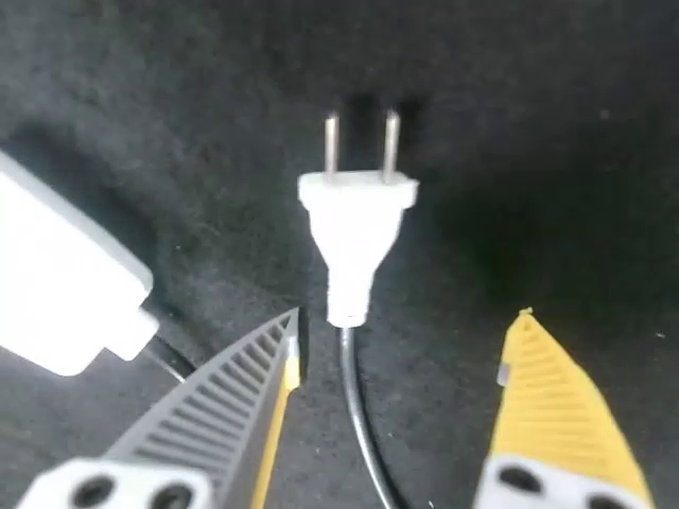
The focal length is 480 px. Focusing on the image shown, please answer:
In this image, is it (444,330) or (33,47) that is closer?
(33,47)

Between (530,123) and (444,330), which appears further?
(444,330)

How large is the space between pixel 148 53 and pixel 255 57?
2.2cm

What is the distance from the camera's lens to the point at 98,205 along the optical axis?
116 mm

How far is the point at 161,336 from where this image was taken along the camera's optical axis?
13.1 centimetres

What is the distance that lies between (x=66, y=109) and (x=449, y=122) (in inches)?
3.33

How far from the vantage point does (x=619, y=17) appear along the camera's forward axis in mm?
97

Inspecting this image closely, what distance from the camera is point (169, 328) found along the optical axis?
130 millimetres

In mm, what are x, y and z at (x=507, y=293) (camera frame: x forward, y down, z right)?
(123, 11, 46)

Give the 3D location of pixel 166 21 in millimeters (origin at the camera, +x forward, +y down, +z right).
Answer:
(99, -46, -33)

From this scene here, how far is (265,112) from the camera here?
106 mm

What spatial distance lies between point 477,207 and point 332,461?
0.089 m

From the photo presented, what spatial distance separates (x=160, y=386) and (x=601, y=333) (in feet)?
0.396

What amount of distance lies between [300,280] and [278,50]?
5.4 cm

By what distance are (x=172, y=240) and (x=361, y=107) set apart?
0.182 feet

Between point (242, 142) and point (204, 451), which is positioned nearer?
point (204, 451)

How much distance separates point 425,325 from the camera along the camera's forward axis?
127mm

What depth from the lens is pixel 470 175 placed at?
0.111 metres

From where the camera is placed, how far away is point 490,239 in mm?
117

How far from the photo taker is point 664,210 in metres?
0.113

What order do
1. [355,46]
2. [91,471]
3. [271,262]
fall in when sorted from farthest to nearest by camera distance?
[271,262] > [355,46] > [91,471]

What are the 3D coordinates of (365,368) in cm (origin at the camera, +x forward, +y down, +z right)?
(13.3, 3.3, 1.0)

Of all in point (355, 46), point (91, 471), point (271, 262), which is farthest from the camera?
point (271, 262)
